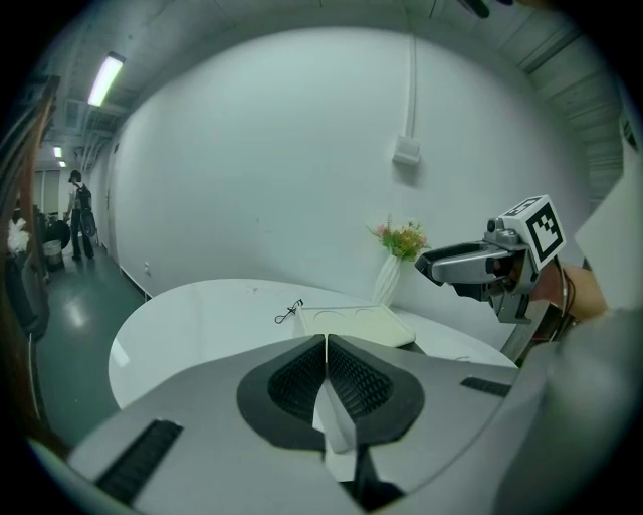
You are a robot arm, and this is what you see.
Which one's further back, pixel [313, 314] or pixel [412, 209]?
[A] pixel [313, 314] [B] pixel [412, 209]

B

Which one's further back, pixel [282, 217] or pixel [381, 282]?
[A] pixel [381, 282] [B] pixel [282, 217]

B

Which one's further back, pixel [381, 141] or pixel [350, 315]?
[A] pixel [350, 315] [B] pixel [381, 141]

B

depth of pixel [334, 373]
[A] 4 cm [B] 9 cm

B

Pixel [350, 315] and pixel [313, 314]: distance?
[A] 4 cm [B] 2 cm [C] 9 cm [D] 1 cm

C

